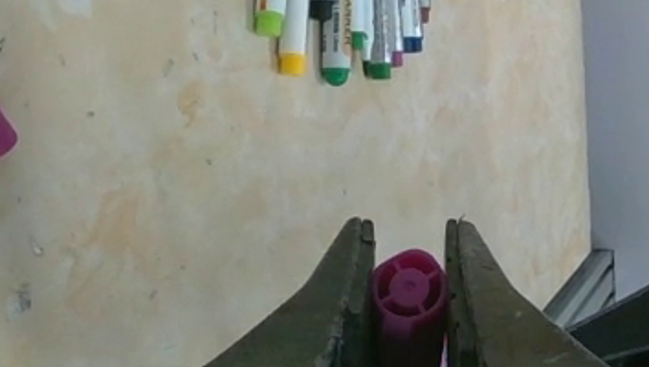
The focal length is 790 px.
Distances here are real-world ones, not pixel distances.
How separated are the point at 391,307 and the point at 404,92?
0.935 ft

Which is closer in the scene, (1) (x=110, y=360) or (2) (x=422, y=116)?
(1) (x=110, y=360)

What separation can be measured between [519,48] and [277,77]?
28.7 centimetres

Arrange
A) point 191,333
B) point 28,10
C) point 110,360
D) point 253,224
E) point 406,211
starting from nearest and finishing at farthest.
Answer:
1. point 28,10
2. point 110,360
3. point 191,333
4. point 253,224
5. point 406,211

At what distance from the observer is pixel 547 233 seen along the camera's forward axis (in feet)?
2.004

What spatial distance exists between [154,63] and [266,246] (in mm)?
87

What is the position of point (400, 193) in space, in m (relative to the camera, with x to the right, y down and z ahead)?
(0.039, 0.005, 0.399)

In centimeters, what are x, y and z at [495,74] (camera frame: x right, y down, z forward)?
(11.3, -7.1, 50.8)

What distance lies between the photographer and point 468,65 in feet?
1.544

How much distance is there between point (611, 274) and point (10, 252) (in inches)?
27.58

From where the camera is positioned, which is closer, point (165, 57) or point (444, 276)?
point (444, 276)

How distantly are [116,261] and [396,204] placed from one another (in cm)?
17.9

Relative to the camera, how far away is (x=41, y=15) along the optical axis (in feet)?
0.717

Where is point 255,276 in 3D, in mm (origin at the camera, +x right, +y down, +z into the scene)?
(-25, 34, 301)

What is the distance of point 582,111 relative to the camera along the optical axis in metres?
0.691

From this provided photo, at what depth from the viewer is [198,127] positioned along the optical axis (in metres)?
0.272

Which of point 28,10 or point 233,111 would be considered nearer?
point 28,10

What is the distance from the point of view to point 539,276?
0.600 meters

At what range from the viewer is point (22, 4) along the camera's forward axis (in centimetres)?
21.3

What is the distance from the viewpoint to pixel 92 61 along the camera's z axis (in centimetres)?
23.3

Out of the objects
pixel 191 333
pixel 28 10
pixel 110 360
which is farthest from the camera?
pixel 191 333

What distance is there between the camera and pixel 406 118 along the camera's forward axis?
1.319ft

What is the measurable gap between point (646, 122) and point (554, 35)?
0.187m
